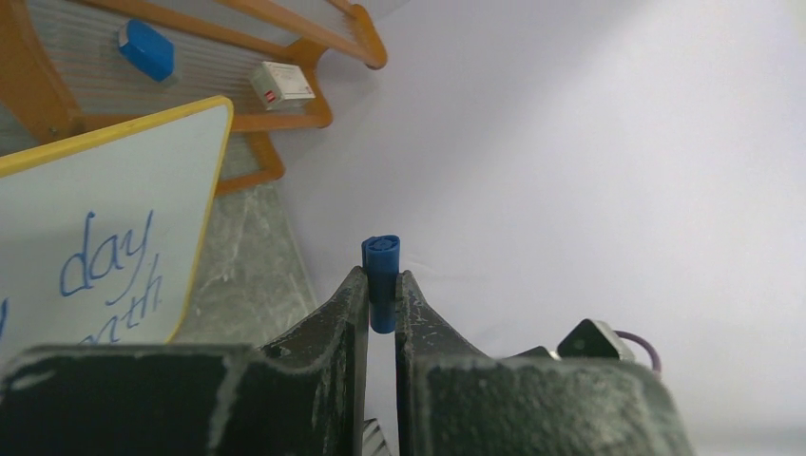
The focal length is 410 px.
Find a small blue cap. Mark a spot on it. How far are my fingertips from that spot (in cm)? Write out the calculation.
Where the fingertips would meet: pixel (385, 278), depth ≈ 14.9 cm
Small blue cap: pixel (381, 252), depth ≈ 13.2 cm
Ahead = object depth − fingertip depth = 13.2 − 14.9 = -1.7 cm
Right of the fingertips ≈ 0.0 cm
Down from the fingertips ≈ -1.1 cm
Straight-line distance = √(ahead² + right² + down²) = √((-1.7)² + 0.0² + (-1.1)²) = 2.0 cm
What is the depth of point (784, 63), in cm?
59.4
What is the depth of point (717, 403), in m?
0.621
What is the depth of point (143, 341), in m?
0.371
